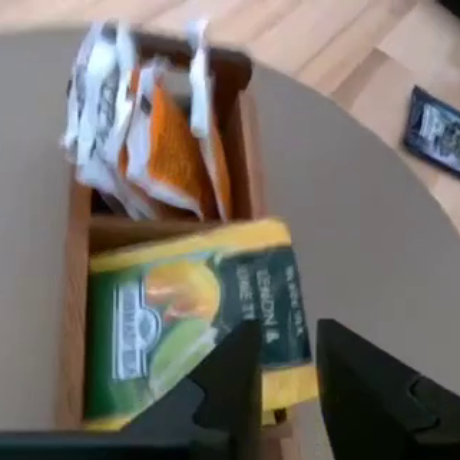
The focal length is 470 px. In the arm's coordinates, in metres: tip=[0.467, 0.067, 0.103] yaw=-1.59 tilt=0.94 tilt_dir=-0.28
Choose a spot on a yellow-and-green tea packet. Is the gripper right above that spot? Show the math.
Yellow-and-green tea packet: pixel (189, 323)
Going straight down, the gripper lands at: (192, 428)
Error right in the picture: about -0.015 m
Error up in the picture: about 0.022 m
Picture right, in the arm's axes = (cos(yaw), sin(yaw)) = (cos(-1.59), sin(-1.59)) = (-0.019, -1.000)
Picture up, in the arm's axes = (-sin(yaw), cos(yaw)) = (1.000, -0.019)
Move = error right * picture right + error up * picture up = -0.015 * (-0.019, -1.000) + 0.022 * (1.000, -0.019) = (0.022, 0.015) m
Target = tip + move = (0.467, 0.067) + (0.022, 0.015) = (0.489, 0.082) m
Length of the move = sqrt(0.022^2 + 0.015^2) = 0.027 m
Lined up (within 0.02 m)? 0.027 >= 0.02, so no
